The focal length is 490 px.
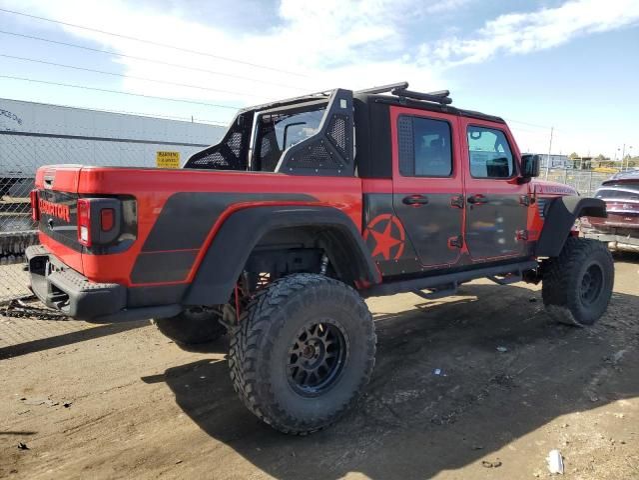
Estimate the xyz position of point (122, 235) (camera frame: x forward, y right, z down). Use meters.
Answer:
(2.53, -1.02, -0.02)

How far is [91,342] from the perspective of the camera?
4.63 m

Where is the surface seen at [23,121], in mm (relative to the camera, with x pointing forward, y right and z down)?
(16859, -10228, -4088)

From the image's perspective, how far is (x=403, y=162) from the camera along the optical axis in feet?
12.6

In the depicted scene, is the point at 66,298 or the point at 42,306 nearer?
the point at 66,298

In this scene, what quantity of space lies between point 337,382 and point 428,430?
0.65 meters

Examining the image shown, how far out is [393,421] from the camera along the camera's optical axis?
3232mm

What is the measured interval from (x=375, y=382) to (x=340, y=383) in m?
0.74

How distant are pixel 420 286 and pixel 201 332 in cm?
203

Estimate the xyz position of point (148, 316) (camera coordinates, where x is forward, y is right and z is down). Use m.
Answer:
(2.67, -0.94, 0.42)

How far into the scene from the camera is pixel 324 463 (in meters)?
2.77

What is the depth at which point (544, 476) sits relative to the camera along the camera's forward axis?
265cm

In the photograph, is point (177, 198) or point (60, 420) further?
point (60, 420)

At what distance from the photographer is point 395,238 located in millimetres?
3715

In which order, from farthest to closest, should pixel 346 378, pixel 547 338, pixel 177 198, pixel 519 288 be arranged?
pixel 519 288, pixel 547 338, pixel 346 378, pixel 177 198

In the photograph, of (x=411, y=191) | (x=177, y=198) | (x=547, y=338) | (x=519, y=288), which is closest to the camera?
(x=177, y=198)

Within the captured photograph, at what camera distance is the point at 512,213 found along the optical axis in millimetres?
4730

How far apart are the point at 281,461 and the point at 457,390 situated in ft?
5.19

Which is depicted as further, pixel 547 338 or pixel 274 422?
pixel 547 338

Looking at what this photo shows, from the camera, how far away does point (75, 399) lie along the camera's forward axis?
11.5ft

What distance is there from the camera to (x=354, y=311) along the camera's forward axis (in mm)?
3211

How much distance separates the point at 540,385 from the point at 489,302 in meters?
2.57

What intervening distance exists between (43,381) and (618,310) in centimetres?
621
